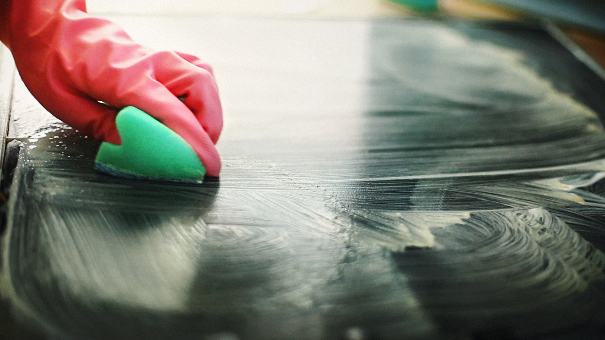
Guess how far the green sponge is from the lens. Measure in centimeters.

52

